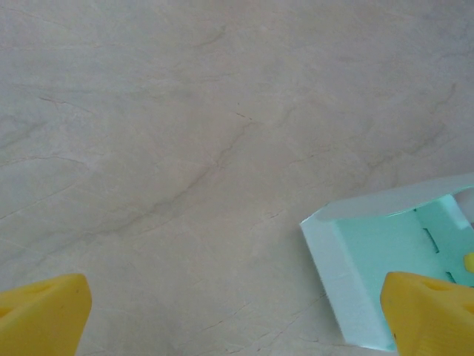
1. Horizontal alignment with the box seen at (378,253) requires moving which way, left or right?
Right.
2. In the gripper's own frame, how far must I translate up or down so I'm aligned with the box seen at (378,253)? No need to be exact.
Down by 11 centimeters.
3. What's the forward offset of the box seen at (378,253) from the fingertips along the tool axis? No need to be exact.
About 15 centimeters.
